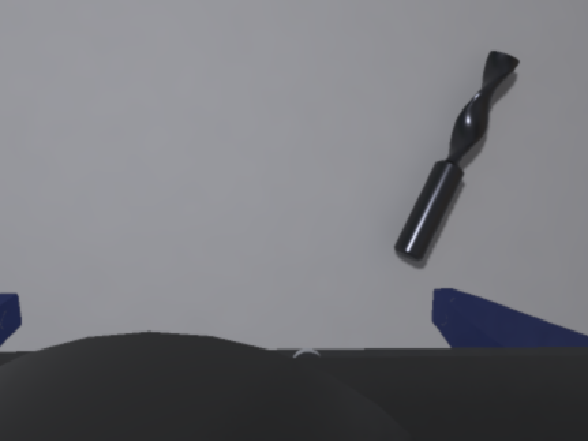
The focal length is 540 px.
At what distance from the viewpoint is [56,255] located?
0.676 ft

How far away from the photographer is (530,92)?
9.18 inches

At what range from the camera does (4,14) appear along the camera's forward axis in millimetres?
209

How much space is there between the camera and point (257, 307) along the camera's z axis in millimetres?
215

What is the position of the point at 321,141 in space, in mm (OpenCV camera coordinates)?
(11, -32, 221)

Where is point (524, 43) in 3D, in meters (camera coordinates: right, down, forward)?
(0.094, -0.072, 0.234)

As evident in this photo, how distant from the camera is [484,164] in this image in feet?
0.752

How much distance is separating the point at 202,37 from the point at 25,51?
0.231 ft

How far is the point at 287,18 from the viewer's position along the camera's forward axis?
0.730ft

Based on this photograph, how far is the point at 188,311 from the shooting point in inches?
8.32

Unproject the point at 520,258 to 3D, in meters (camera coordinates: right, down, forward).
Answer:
(0.092, 0.016, 0.229)

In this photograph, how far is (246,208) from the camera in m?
0.216

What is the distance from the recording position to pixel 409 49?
8.98 inches
